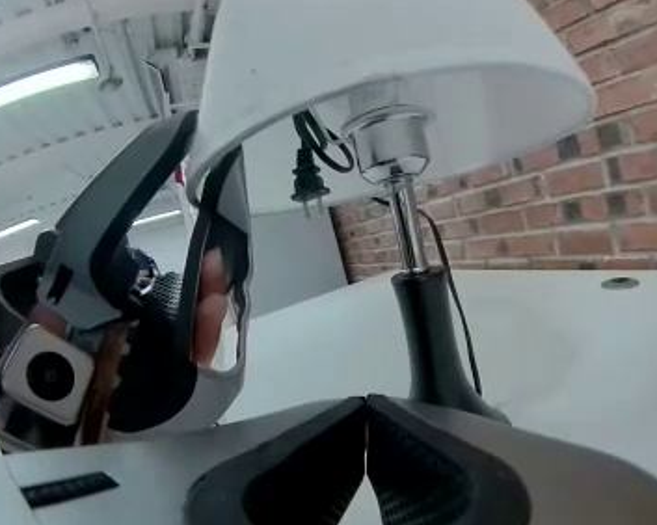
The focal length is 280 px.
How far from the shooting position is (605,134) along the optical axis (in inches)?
11.99

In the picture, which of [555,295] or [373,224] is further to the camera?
[373,224]

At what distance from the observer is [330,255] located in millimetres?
1227

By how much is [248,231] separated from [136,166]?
5.4cm

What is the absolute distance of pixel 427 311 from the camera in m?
0.161

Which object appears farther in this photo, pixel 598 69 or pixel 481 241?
pixel 481 241

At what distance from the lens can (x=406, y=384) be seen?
11.22 inches

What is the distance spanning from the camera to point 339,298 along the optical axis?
2.574ft

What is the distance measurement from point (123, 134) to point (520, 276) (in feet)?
14.449

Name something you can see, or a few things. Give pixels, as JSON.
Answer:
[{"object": "shiny chrome stem", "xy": [406, 226]}]

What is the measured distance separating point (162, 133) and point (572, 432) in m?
0.297

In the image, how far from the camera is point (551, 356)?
230 mm

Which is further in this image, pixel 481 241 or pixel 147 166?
pixel 481 241

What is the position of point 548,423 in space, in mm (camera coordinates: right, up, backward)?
(161, -124, -157)

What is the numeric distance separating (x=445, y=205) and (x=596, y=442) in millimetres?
657

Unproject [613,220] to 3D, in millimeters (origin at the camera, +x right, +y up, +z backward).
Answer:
(480, 70, -333)

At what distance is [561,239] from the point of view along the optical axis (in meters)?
0.435

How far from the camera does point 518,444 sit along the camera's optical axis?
5.9 cm
